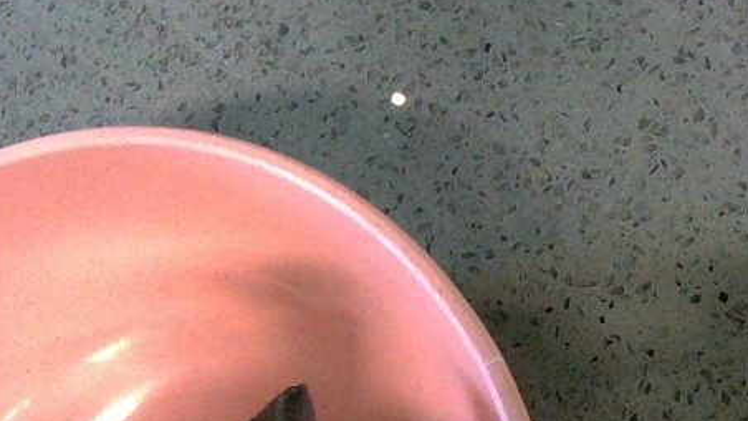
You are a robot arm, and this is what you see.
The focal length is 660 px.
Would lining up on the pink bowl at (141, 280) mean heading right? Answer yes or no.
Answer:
no
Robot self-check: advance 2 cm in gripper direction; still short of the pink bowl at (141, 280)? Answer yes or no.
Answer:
yes
